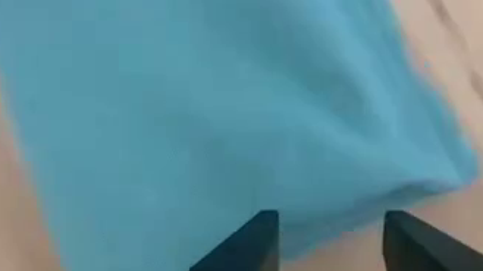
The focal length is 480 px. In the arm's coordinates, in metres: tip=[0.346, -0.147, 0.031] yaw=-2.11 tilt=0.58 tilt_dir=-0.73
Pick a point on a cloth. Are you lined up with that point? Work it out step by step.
Cloth: at (219, 98)
Spot straight below the gripper: (303, 233)
Offset right in the image ≈ -0.027 m
Offset up in the image ≈ 0.043 m
Image right, in the arm's axes = (cos(yaw), sin(yaw)) = (cos(-2.11), sin(-2.11)) = (-0.513, -0.858)
Image up, in the arm's axes = (-sin(yaw), cos(yaw)) = (0.858, -0.513)
Move = offset right × image right + offset up × image up = -0.027 × (-0.513, -0.858) + 0.043 × (0.858, -0.513) = (0.051, 0.001) m
Target = tip + move = (0.346, -0.147) + (0.051, 0.001) = (0.397, -0.146) m
Distance to move = √(0.051² + 0.001²) = 0.051 m
Lined up (within 0.02 m)? 0.051 ≥ 0.02, so no
